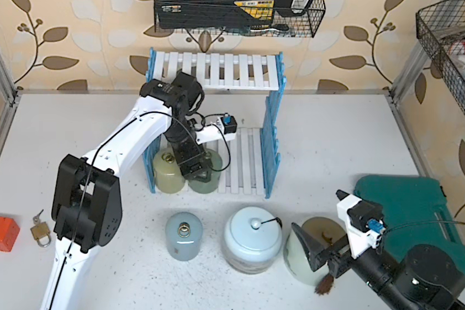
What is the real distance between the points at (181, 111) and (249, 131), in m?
0.422
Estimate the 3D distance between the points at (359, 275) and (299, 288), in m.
0.282
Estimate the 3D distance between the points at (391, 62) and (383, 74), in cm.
5.1
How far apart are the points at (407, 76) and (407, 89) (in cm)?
5.5
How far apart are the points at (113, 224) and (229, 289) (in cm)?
38.0
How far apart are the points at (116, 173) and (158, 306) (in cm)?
39.6
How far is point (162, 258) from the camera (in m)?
0.909
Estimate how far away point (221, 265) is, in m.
0.897
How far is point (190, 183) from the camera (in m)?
0.992
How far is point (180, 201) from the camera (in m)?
0.998
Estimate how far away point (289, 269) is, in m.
0.879
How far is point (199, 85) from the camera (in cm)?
83.4
